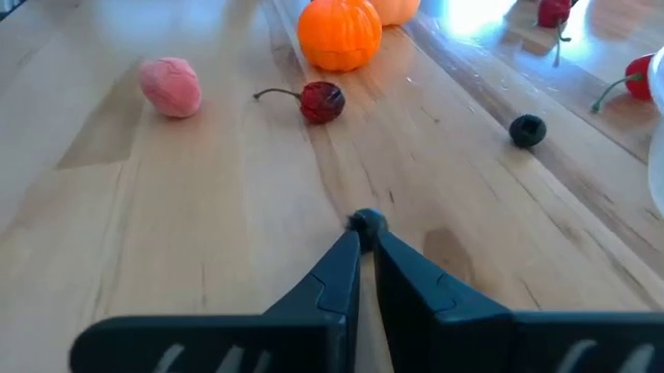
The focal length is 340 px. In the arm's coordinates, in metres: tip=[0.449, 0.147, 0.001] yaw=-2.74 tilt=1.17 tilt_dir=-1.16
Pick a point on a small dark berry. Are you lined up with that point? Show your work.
Small dark berry: at (365, 220)
Going straight down, the gripper lands at: (368, 254)
Offset right in the picture ≈ -0.001 m
Offset up in the picture ≈ 0.009 m
Picture right, in the arm's axes = (cos(yaw), sin(yaw)) = (cos(-2.74), sin(-2.74)) = (-0.920, -0.391)
Picture up, in the arm's axes = (-sin(yaw), cos(yaw)) = (0.391, -0.920)
Move = offset right × picture right + offset up × picture up = -0.001 × (-0.920, -0.391) + 0.009 × (0.391, -0.920) = (0.004, -0.008) m
New position = tip + move = (0.449, 0.147) + (0.004, -0.008) = (0.453, 0.139) m
Length of the move = √(0.004² + (-0.008)²) = 0.009 m
Lined up (within 0.02 m)? 0.009 < 0.02, so yes
